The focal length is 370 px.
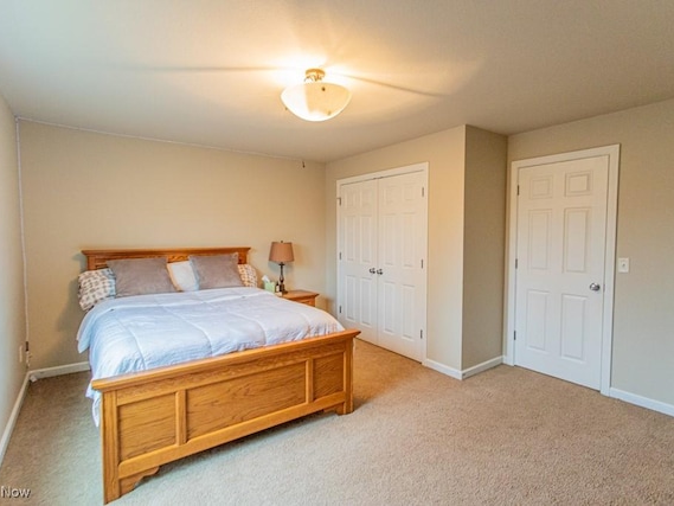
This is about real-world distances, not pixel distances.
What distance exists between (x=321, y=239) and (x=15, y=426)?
3.46 m

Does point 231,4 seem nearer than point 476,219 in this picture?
Yes

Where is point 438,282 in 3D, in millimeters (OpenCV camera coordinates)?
(969, 281, 3496)

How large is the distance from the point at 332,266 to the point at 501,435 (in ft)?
9.97

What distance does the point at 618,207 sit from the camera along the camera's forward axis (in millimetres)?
2858

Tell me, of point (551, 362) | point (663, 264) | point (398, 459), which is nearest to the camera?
point (398, 459)

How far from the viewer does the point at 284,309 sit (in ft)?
9.11

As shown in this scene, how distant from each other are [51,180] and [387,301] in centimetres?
342

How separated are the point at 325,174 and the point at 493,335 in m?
2.90

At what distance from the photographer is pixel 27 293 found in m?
3.28

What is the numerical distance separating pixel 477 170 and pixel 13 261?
3.82 meters

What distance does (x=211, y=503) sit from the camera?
71.0 inches

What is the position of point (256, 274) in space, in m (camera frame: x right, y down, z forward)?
(-0.96, 0.26, 4.46)

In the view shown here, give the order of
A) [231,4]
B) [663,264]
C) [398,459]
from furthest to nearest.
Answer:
[663,264], [398,459], [231,4]

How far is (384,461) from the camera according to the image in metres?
2.11

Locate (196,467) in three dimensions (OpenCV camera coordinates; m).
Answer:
(-0.78, 1.19, 2.07)

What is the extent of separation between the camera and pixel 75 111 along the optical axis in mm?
2980

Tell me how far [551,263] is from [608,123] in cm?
121

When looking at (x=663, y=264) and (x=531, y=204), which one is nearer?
(x=663, y=264)

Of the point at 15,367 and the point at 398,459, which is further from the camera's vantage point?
the point at 15,367

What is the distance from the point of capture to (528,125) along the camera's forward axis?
3.19 m

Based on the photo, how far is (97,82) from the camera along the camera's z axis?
2.38 metres

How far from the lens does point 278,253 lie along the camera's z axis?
14.6 feet
